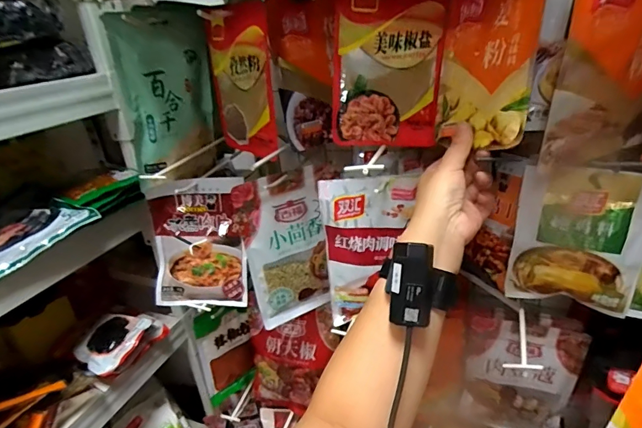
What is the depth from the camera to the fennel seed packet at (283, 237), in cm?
58.3
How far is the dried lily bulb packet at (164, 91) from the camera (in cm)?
57.0
